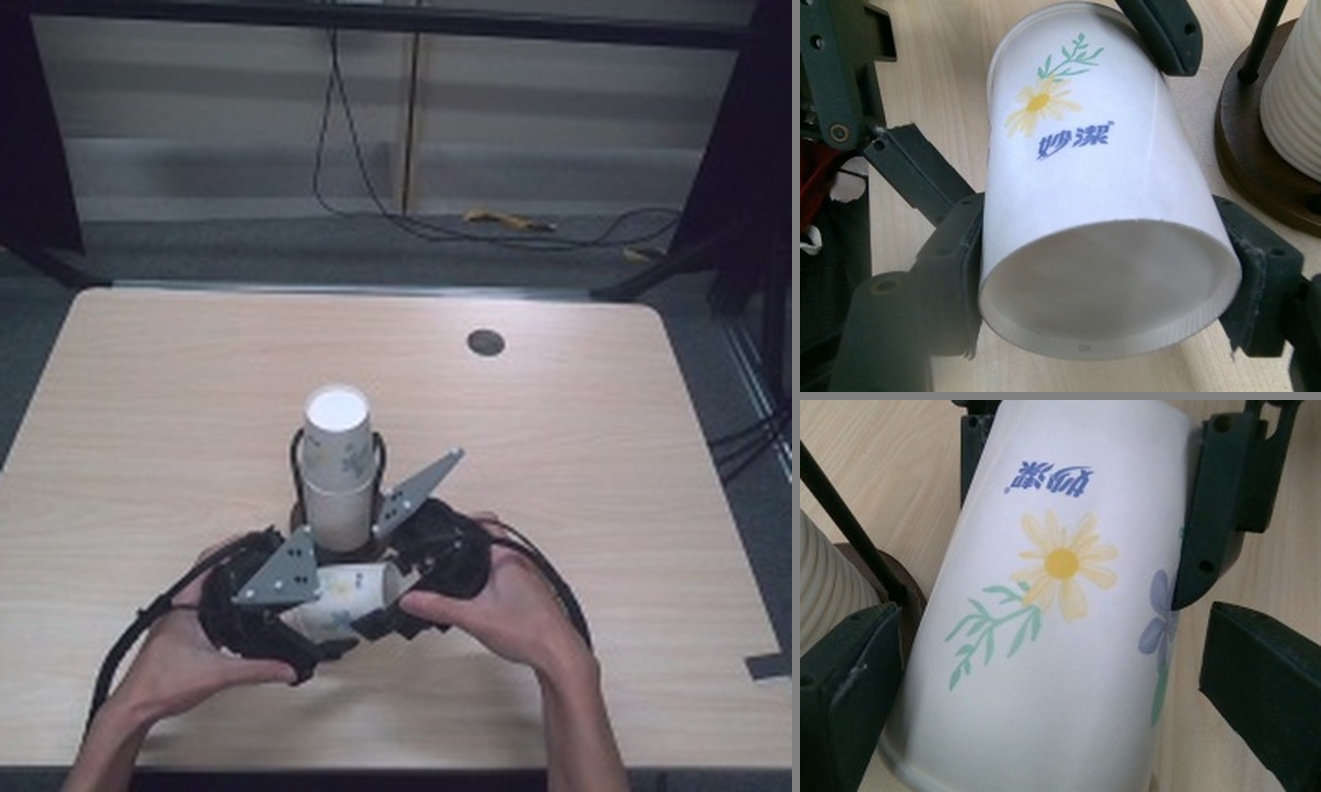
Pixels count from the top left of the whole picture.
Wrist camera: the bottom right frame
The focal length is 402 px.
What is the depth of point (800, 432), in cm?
27.4
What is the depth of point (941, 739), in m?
0.071
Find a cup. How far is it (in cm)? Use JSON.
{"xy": [1054, 618], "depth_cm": 7.0}
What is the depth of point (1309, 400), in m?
0.218
